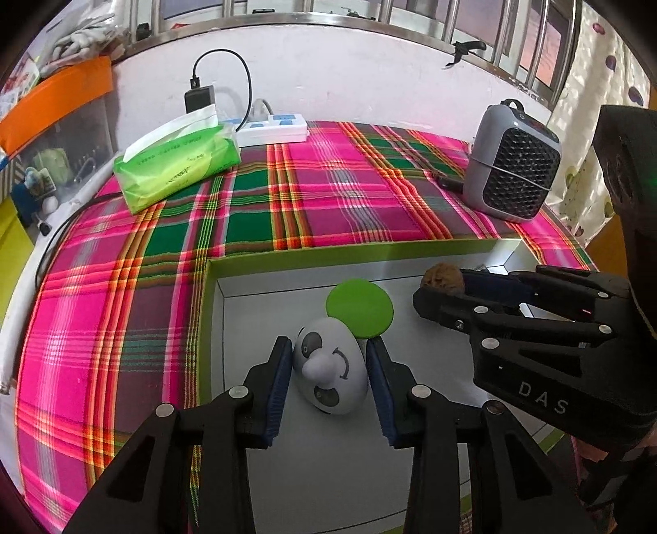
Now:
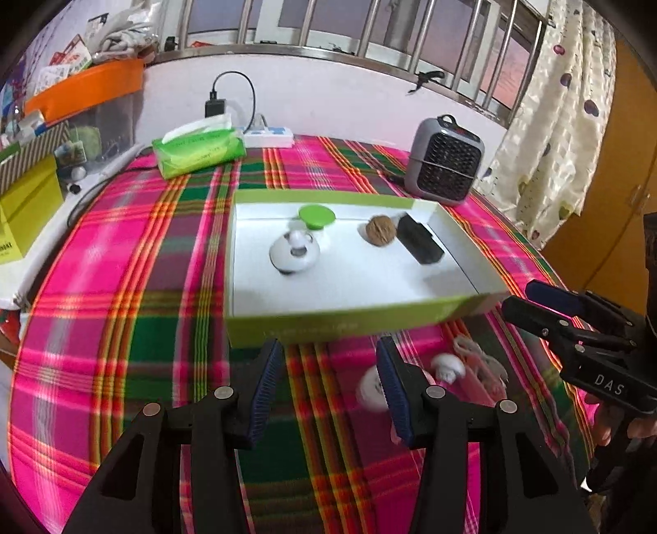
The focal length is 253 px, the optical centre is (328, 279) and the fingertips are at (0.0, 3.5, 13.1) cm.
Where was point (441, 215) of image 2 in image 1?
[520, 254]
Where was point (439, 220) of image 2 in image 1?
[517, 259]
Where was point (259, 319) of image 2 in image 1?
out of view
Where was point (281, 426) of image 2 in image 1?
out of view
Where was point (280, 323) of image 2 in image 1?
out of view
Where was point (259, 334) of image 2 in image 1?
out of view
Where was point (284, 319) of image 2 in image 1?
out of view
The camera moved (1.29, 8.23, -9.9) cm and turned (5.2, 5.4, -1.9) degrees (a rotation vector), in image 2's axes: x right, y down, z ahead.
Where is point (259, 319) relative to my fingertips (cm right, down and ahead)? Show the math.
In image 1: out of view, so can't triangulate
Depth ≈ 13.2 cm
Right of the camera ≈ -3.7 cm
Down from the camera ≈ 2.2 cm
Offset = (right, down, depth) - fingertips = (-3.7, 2.2, 13.2) - (0.0, 3.5, 13.1) = (-3.7, -1.3, 0.1) cm
Between the fingers? maybe
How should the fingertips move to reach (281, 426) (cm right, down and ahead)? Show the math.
In image 1: out of view, so can't triangulate
Depth ≈ 12.5 cm
Right of the camera ≈ -2.7 cm
Down from the camera ≈ 8.4 cm
Offset = (right, down, depth) - fingertips = (-2.7, 8.4, 12.5) - (0.0, 3.5, 13.1) = (-2.7, 4.9, -0.6) cm
Between the fingers? no
